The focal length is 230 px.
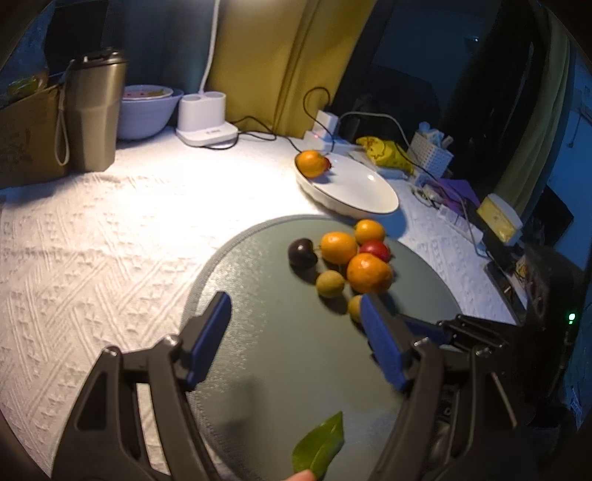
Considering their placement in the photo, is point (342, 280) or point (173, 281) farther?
point (342, 280)

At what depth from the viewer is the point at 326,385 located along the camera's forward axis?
0.456 ft

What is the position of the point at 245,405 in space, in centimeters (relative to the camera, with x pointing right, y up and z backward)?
(-3.1, -10.6, -11.5)

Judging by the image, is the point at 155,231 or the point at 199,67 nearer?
the point at 155,231

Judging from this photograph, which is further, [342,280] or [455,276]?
[455,276]

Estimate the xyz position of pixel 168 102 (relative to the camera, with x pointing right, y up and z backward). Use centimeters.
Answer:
(-19.8, 21.6, -27.0)

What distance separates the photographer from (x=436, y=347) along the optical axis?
0.217 ft

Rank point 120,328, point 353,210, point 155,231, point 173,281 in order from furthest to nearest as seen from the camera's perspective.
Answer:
point 353,210 > point 155,231 > point 173,281 > point 120,328

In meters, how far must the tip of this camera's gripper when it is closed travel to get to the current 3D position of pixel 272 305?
0.053

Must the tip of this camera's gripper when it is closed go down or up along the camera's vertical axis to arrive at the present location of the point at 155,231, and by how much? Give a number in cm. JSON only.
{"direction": "up", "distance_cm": 4.3}

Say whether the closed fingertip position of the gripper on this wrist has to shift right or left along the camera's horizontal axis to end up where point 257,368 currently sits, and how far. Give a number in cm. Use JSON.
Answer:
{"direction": "left", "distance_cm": 2.5}

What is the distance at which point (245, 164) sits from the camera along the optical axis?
333mm

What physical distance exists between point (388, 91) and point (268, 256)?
627 mm

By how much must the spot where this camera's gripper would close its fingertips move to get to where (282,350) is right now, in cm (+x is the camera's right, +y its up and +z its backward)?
(-0.8, -4.6, -2.1)

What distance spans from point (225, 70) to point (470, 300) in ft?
1.897

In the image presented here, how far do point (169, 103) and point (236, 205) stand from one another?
0.223m

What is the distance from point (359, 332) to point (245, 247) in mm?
130

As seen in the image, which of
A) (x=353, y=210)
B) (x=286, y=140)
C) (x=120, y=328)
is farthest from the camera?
(x=286, y=140)

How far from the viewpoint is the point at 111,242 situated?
161mm

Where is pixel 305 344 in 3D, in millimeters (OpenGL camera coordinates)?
(8, -80, -160)

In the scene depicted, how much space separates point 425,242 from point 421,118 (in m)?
0.596

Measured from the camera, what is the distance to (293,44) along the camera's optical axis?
310 millimetres

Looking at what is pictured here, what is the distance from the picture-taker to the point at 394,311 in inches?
8.11

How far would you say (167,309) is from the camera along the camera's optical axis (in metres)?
0.145

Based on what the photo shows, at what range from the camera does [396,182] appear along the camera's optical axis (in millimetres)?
478

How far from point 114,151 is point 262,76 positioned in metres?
0.299

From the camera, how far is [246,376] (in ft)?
0.425
